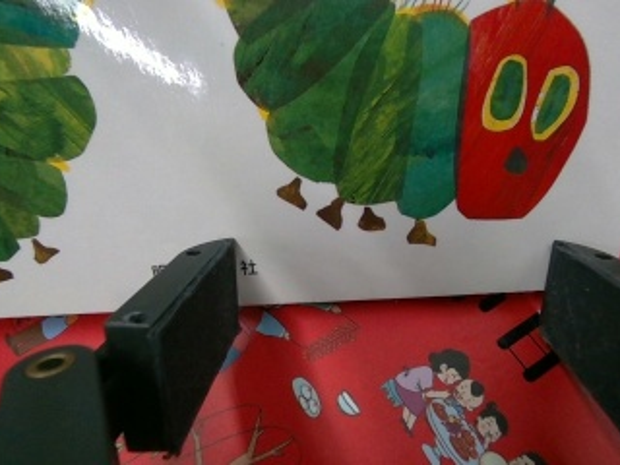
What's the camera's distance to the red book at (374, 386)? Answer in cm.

10 centimeters

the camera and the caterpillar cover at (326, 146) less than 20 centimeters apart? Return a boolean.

true

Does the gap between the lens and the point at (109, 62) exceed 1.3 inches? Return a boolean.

true

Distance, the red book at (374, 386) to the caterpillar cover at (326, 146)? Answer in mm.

55 millimeters

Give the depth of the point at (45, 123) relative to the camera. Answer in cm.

8 centimeters

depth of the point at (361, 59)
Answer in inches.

3 inches

